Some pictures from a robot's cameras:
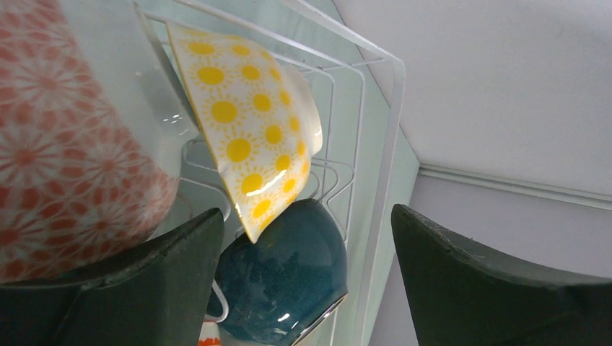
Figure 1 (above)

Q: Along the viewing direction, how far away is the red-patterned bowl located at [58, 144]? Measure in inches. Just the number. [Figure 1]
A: 2.5
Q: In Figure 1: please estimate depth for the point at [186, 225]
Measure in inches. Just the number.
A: 4.4
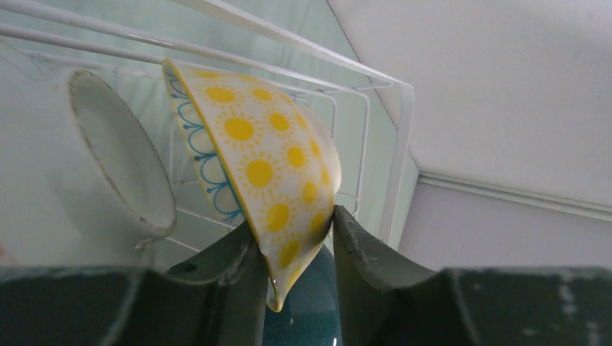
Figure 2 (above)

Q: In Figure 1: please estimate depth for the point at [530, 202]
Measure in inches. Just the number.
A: 28.9
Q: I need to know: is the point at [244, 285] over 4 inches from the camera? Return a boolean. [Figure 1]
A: true
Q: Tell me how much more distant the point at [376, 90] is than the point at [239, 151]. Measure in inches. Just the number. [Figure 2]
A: 14.5
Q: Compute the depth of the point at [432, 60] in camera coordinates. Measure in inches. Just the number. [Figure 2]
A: 14.3
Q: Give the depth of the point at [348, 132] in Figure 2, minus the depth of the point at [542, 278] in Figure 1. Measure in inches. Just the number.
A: 14.1
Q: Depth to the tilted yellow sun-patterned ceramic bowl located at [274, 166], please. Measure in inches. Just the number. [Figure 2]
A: 4.2
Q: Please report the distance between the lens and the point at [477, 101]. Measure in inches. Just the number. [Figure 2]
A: 16.4
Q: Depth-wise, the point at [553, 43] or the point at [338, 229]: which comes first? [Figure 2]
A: point at [338, 229]
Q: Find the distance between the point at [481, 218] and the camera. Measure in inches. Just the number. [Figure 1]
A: 30.6
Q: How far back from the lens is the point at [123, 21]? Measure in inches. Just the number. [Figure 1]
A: 3.0
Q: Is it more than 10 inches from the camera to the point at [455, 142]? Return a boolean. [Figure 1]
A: true
